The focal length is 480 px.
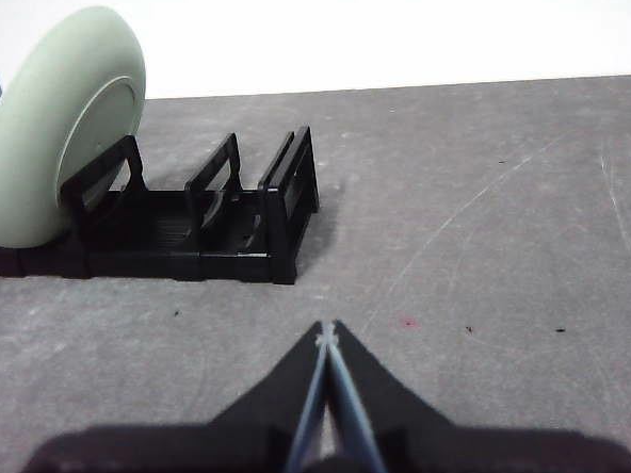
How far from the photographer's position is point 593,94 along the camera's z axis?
629mm

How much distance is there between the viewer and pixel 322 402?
115 mm

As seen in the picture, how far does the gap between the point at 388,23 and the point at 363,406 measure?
72.0 cm

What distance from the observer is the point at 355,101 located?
2.310ft

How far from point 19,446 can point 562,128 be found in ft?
1.879

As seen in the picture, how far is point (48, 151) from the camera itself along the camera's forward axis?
0.316m

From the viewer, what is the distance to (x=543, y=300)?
31.0 cm

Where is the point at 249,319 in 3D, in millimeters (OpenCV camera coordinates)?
(-44, 56, 326)

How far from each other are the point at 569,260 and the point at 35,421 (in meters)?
0.356

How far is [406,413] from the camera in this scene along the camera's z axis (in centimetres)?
8.2

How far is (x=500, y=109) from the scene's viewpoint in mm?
617

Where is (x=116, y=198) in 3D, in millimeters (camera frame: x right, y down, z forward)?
(-177, -34, 435)

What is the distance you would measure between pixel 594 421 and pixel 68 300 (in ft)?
1.145

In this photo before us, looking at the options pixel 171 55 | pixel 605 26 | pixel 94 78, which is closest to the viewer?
pixel 94 78

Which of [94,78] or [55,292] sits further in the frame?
[55,292]

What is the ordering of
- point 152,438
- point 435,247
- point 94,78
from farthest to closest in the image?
point 435,247, point 94,78, point 152,438

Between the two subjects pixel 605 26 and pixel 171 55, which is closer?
pixel 605 26

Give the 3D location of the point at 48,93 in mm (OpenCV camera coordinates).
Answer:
(-163, -88, 300)

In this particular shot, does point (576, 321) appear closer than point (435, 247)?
Yes

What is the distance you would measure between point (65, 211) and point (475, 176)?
36.1cm

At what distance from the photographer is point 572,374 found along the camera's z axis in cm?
26.0

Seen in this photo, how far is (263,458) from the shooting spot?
5.3cm

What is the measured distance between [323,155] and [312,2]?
29.7cm
